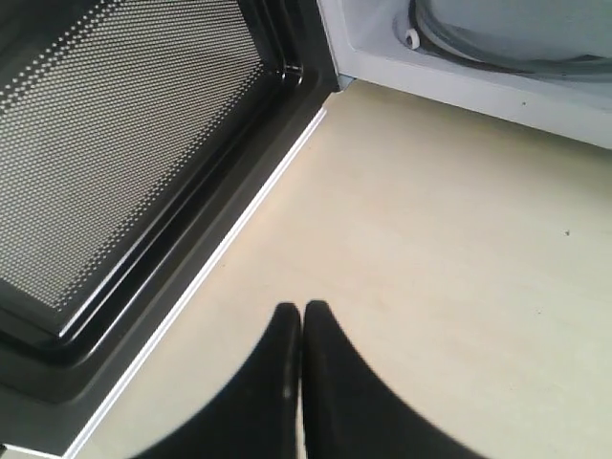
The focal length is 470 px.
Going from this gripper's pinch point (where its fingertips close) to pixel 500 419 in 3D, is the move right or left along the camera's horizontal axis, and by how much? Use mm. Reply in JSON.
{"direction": "right", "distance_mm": 106}

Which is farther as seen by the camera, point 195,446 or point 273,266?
point 273,266

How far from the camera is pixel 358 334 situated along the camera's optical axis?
0.992 feet

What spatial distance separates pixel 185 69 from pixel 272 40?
78mm

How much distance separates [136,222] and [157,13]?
129mm

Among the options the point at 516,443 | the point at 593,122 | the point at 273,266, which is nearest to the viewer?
the point at 516,443

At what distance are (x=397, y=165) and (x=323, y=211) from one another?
0.070 metres

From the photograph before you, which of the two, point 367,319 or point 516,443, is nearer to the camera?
point 516,443

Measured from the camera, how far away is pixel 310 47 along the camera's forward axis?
0.365 metres

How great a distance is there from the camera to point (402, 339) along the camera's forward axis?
0.293 m

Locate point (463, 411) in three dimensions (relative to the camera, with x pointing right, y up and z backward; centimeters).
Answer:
(8.8, -11.2, -26.2)

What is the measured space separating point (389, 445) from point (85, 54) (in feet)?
0.839

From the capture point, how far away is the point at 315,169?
1.291 feet

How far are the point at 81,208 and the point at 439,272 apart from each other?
0.741 ft

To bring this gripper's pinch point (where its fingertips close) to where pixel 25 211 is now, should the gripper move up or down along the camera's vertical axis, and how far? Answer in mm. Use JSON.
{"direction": "up", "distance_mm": 31}

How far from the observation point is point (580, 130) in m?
0.306

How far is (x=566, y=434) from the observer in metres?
0.243

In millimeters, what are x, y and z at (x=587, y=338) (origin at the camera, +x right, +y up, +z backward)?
(159, -73, -267)

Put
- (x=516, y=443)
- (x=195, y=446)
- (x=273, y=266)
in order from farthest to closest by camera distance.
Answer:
(x=273, y=266) > (x=516, y=443) > (x=195, y=446)

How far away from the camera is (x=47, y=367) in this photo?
0.272 m

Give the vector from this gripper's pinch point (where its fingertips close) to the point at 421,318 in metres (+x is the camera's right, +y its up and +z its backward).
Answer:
(0.074, -0.037, -0.178)

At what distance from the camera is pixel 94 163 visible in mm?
275

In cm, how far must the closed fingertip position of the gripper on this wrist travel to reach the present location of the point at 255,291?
22.6

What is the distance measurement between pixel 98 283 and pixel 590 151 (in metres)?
0.345

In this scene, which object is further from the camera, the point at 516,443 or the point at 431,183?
the point at 431,183

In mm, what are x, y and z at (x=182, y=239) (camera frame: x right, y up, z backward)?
(-84, -21, -325)

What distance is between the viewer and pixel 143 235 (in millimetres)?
316
